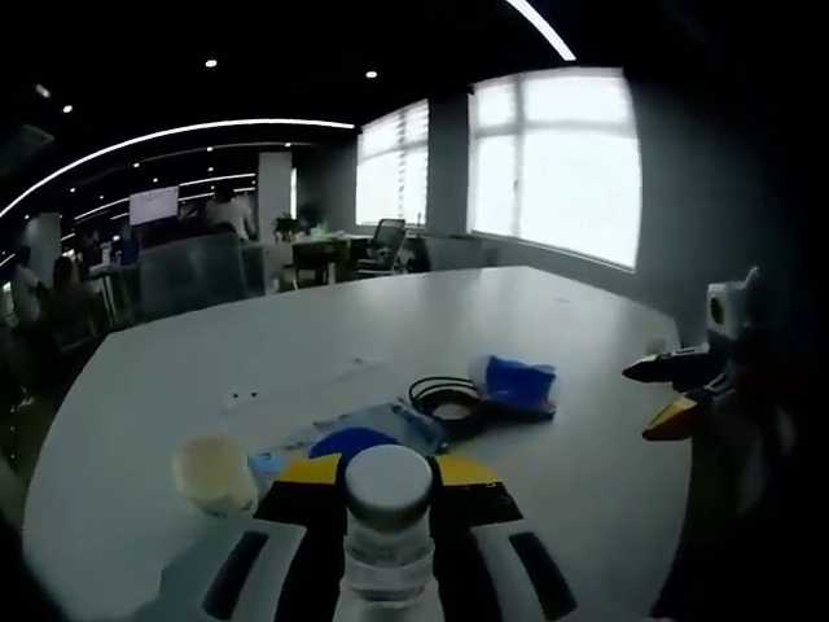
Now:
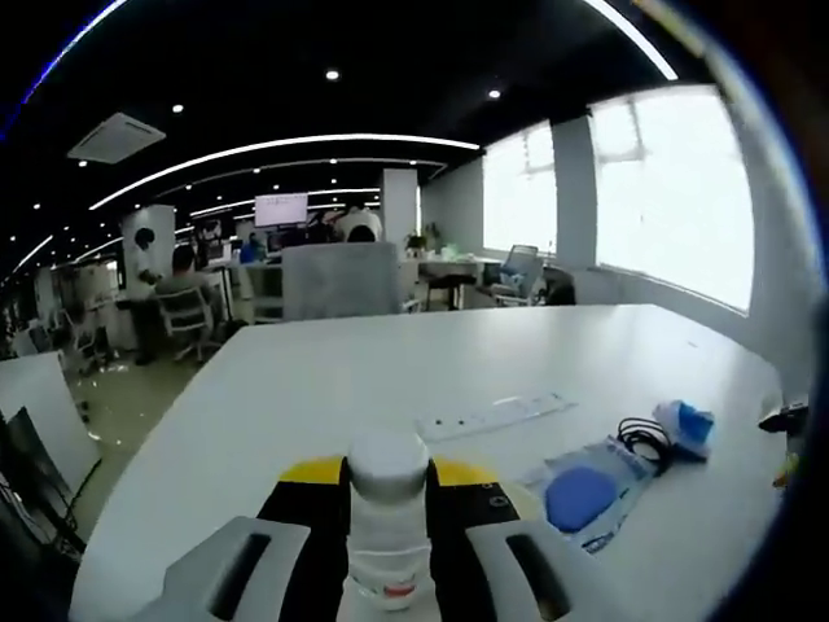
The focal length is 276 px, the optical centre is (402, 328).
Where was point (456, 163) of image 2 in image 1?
[331, 144]
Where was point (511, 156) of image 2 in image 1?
[386, 134]
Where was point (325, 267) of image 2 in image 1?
[178, 264]
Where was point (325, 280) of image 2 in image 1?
[178, 277]
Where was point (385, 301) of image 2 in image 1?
[233, 289]
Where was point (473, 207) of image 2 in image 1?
[345, 186]
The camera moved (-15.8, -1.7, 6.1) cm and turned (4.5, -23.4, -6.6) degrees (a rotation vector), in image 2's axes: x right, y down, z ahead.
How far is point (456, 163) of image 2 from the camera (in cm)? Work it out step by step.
In image 1: (331, 144)
Lens distortion: too large to triangulate
Depth by eye ≈ 480.8 cm
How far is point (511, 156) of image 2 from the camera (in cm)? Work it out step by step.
In image 1: (386, 134)
Lens distortion: too large to triangulate
Depth by eye ≈ 328.3 cm
